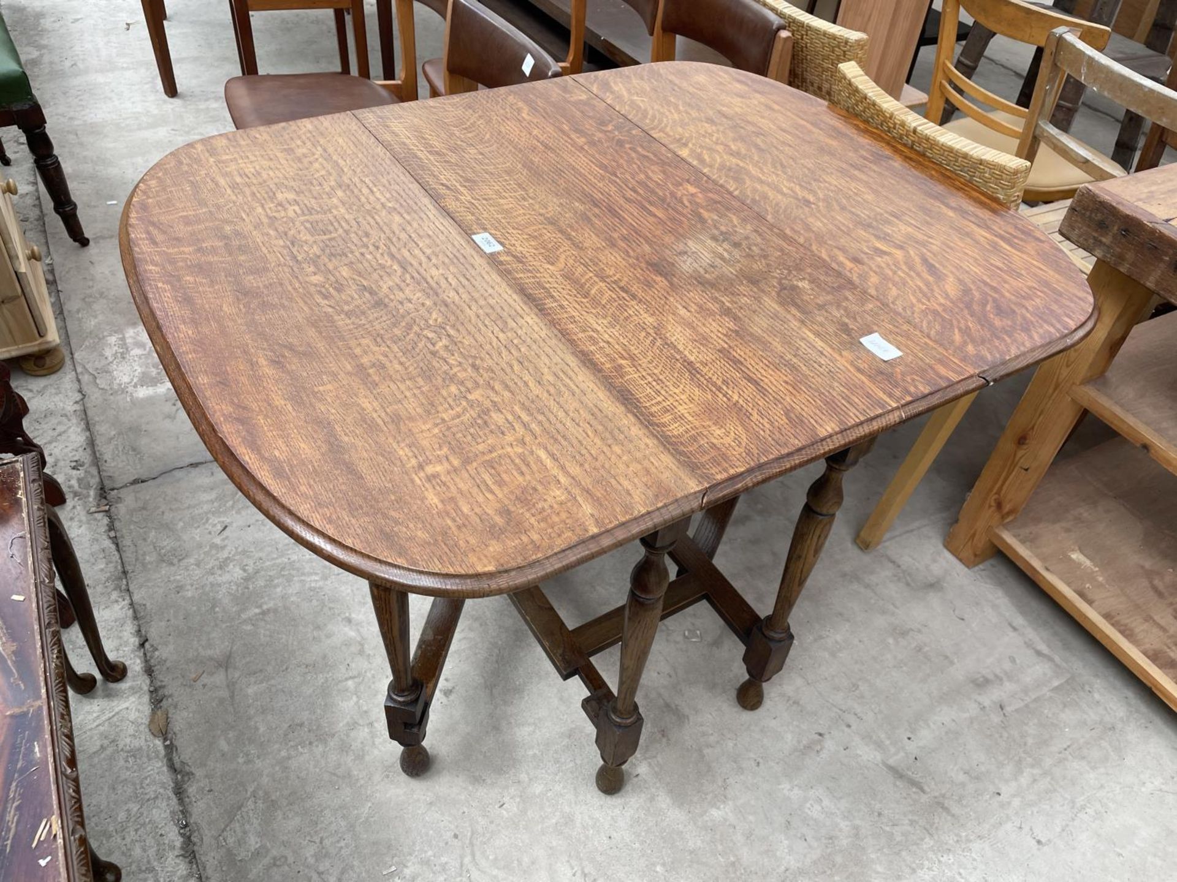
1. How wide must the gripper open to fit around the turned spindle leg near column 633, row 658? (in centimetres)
The turned spindle leg near column 633, row 658: about 4.2 cm.
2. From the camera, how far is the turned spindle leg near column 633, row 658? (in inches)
About 70.1 in from the camera.
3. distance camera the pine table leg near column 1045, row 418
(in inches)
That's 86.7 in.
